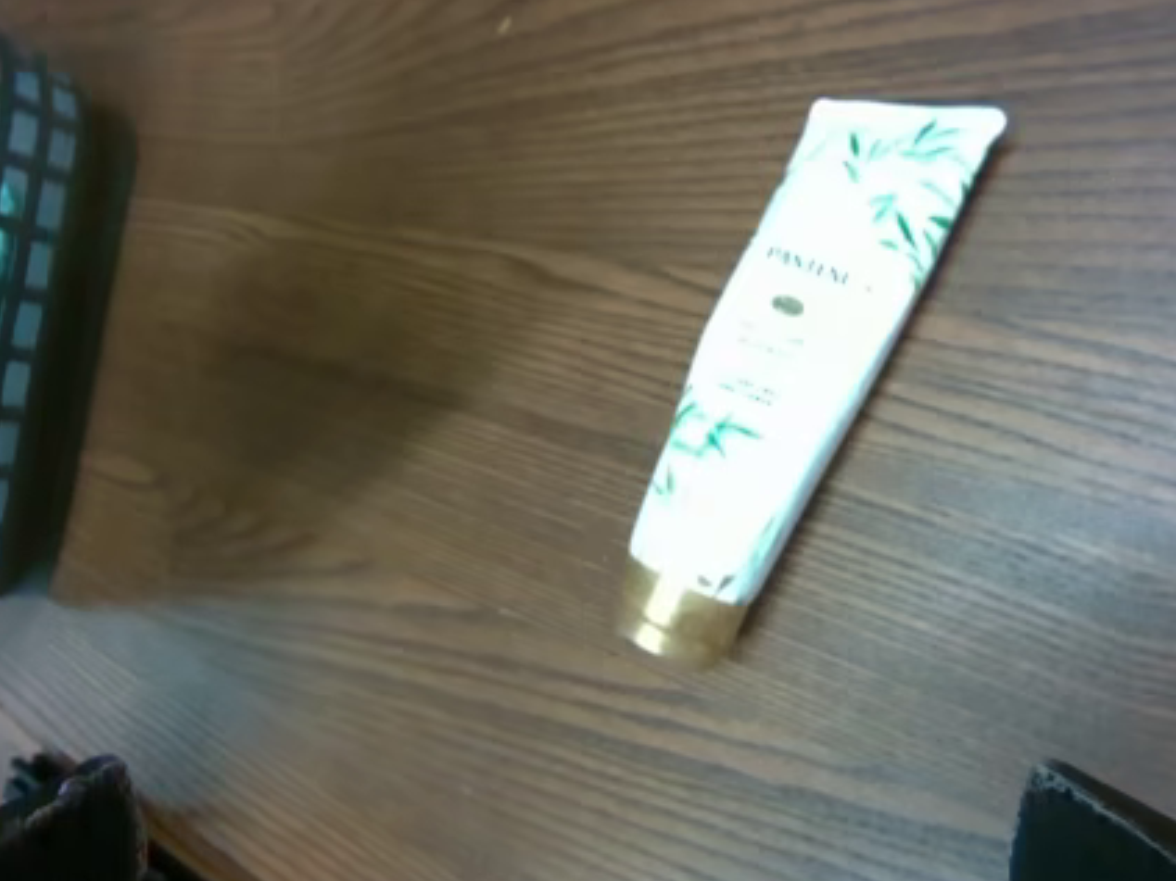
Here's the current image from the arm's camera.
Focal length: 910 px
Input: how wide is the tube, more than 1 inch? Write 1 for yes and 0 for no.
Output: 1
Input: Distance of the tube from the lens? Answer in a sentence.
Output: In this image, the depth of the tube is roughly 12.3 inches.
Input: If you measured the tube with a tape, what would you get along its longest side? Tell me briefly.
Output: The longest side of the tube is approximately 8.5 inches.
